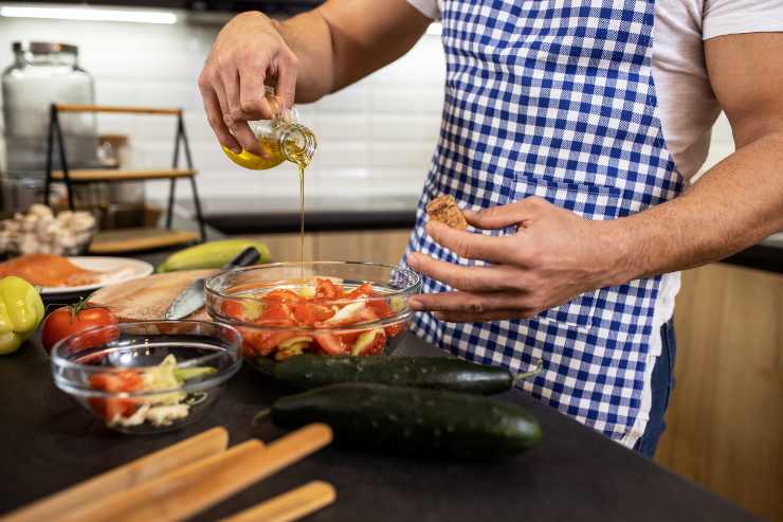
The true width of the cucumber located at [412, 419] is 2.0 in.
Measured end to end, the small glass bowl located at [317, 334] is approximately 7.1 in.
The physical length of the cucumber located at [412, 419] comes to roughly 8.3 in.
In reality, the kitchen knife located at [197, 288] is 1.1 in wide.
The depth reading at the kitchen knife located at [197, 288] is 50.4 in.
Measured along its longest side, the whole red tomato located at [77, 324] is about 2.7 in.
